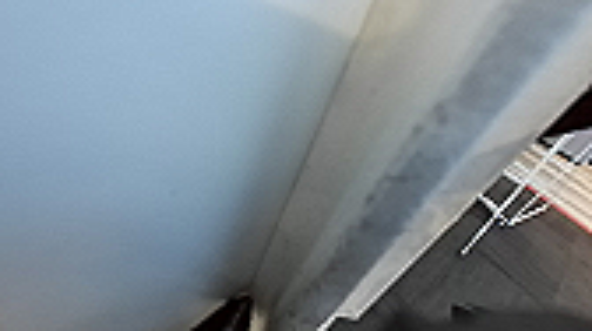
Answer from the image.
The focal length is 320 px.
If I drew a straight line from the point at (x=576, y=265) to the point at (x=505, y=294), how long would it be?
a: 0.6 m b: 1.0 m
a
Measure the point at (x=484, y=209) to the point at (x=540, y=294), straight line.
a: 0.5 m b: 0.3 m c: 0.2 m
a
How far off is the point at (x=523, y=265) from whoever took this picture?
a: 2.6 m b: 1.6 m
b
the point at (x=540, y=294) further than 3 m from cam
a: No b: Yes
a
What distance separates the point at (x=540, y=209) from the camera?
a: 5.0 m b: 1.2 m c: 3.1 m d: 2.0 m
d
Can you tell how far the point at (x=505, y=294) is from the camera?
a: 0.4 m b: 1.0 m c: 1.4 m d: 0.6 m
c
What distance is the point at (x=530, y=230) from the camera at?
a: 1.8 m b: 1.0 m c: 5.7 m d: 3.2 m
a
